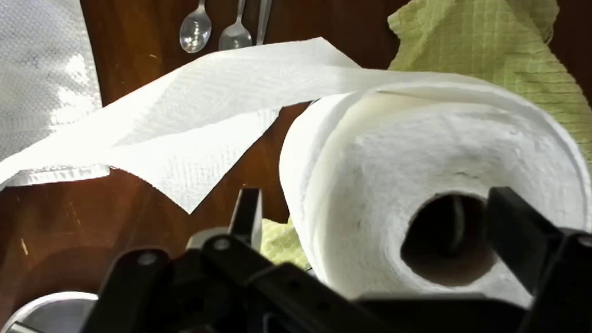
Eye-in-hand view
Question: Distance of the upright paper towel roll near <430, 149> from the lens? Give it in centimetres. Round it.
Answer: 17 centimetres, roughly.

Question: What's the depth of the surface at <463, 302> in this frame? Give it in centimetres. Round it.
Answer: Somewhere near 10 centimetres.

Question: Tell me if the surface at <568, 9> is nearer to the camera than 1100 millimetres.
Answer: Yes

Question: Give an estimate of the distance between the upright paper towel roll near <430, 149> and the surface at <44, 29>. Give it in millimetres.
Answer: Around 430 millimetres, point to point.

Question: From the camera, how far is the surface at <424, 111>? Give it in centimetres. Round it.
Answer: The depth is 17 centimetres.

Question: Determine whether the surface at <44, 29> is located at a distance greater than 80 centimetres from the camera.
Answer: No

